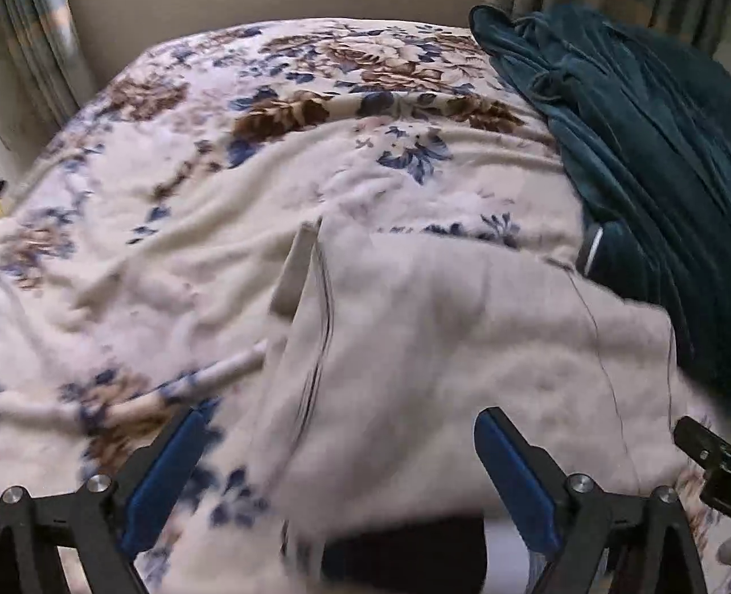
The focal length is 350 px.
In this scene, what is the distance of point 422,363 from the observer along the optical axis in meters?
0.170

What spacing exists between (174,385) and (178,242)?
6.39 inches

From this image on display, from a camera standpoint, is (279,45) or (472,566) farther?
(279,45)

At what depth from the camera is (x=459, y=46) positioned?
0.631 metres

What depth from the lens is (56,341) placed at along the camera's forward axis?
0.267 meters

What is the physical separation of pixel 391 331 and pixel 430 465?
71mm

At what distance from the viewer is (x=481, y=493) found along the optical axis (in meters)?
0.155

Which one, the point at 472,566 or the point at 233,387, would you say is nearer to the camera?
the point at 472,566

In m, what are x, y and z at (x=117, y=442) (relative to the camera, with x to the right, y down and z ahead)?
(-0.216, 0.129, 0.228)

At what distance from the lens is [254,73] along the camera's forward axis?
0.562 metres

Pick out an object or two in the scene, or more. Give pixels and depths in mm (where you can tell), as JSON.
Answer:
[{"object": "floral blanket", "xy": [197, 196], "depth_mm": 376}, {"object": "teal fleece", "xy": [665, 180]}]

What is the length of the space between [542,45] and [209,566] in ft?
2.988

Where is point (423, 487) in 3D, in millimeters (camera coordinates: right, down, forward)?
(30, 94, 152)

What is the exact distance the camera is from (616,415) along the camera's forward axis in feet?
0.563

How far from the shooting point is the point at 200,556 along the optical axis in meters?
0.190

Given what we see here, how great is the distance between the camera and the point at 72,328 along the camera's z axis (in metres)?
0.277

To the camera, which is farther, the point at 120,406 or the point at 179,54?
the point at 179,54

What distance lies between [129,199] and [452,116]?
48.7 cm
